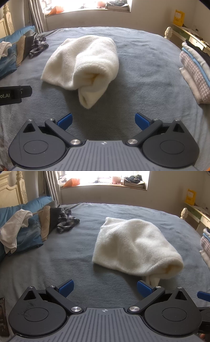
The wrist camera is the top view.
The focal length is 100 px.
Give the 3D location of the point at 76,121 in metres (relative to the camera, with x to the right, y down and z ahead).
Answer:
(-0.073, 0.080, 0.241)

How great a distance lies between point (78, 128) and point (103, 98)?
114 mm

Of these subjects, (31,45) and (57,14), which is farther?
(57,14)

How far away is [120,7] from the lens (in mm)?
1140

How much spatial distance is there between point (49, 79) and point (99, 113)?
21.5cm

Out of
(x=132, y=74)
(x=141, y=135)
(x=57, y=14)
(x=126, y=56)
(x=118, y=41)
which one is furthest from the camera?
(x=57, y=14)

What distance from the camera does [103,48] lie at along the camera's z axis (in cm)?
25.4

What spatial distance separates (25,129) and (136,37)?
0.772 m

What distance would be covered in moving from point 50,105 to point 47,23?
1.756 metres

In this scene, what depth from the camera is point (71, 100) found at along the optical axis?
28.0cm

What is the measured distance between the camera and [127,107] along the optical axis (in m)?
0.273

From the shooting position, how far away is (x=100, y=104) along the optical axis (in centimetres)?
27.7

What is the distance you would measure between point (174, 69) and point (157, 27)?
52.36 inches

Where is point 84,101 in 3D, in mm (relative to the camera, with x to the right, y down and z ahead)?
(-54, 30, 261)

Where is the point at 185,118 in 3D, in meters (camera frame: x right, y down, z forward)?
(0.280, 0.094, 0.243)

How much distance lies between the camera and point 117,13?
114.9 cm

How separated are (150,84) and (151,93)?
0.131 ft

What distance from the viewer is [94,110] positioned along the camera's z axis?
10.36 inches

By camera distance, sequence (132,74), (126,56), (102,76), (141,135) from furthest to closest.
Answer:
(126,56) > (132,74) > (102,76) > (141,135)

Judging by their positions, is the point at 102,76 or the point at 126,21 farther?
the point at 126,21

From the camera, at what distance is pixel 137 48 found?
51.6 cm

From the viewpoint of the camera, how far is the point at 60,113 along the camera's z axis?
25.3 centimetres

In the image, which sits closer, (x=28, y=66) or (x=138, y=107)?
(x=138, y=107)
